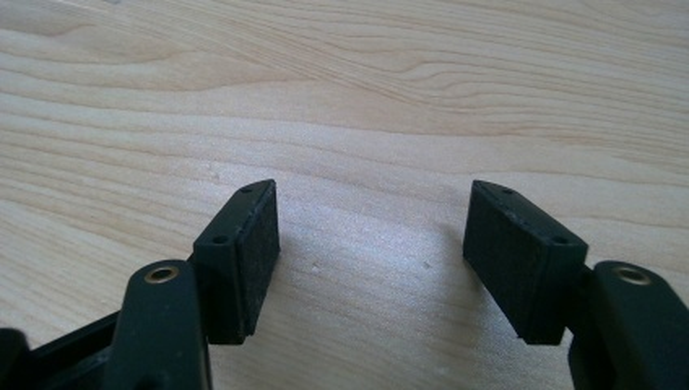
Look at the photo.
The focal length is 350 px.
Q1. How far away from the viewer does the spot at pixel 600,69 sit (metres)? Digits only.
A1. 0.148

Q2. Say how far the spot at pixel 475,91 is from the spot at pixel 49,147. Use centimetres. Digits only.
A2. 16.2

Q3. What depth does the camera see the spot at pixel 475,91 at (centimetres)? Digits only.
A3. 14.2

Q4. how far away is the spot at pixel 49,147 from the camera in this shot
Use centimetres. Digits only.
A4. 12.8

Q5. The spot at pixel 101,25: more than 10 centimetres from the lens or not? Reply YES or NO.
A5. YES

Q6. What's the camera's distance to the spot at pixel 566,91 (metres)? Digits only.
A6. 0.142

